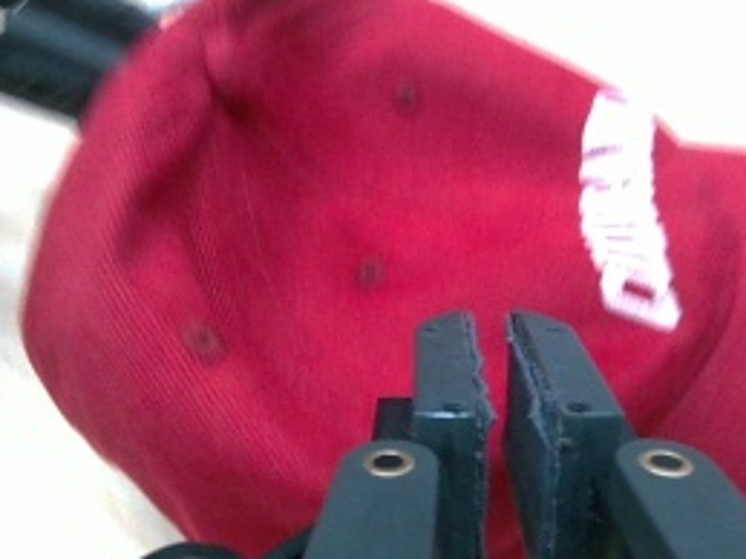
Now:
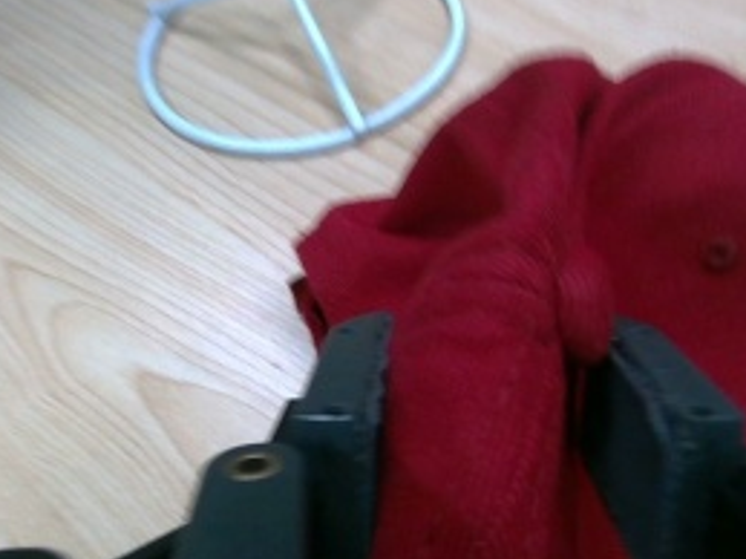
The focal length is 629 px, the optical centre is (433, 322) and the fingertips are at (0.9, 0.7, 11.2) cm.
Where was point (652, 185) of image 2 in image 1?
[353, 60]
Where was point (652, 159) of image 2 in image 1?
[352, 41]
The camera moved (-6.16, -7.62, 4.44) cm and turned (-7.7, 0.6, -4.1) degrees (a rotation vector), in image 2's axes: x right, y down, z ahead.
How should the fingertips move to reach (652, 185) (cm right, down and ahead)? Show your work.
Match in image 1: (353, 60)
Lens distortion: small
With the camera's turn undone = (353, 60) rotated by (7.7, -0.6, 4.1) degrees = (364, -52)
Shift in x = 364 - 652 = -288 px
Pixels from centre = 364 - 433 = -69 px
Depth = (focal length * move right - pixels from centre * move ahead) / shift = (629 * (-6.16) - (-69) * 4.44) / (-288) = (-3874.64 - (-306.36)) / (-288) = -3568.28 / (-288) = 12.4 cm
Right of the camera = (x - centre x) * depth / focal length = (652 - 433) * 12.4 / 629 = 4.3 cm
Down from the camera = (y - centre y) * depth / focal length = (185 - 322) * 12.4 / 629 = -2.7 cm
From the fingertips = (right, down, depth) - fingertips = (4.3, -2.7, 12.4) - (0.9, 0.7, 11.2) = (3.4, -3.4, 1.2) cm
Is that point where the fingertips would close? no
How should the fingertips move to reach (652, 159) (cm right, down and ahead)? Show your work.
Match in image 1: (352, 41)
Lens distortion: small
With the camera's turn undone = (352, 41) rotated by (7.7, -0.6, 4.1) degrees = (364, -74)
Shift in x = 364 - 652 = -288 px
Pixels from centre = 364 - 433 = -69 px
Depth = (focal length * move right - pixels from centre * move ahead) / shift = (629 * (-6.16) - (-69) * 4.44) / (-288) = (-3874.64 - (-306.36)) / (-288) = -3568.28 / (-288) = 12.4 cm
Right of the camera = (x - centre x) * depth / focal length = (652 - 433) * 12.4 / 629 = 4.3 cm
Down from the camera = (y - centre y) * depth / focal length = (159 - 322) * 12.4 / 629 = -3.2 cm
From the fingertips = (right, down, depth) - fingertips = (4.3, -3.2, 12.4) - (0.9, 0.7, 11.2) = (3.4, -3.9, 1.2) cm
Is that point where the fingertips would close? no
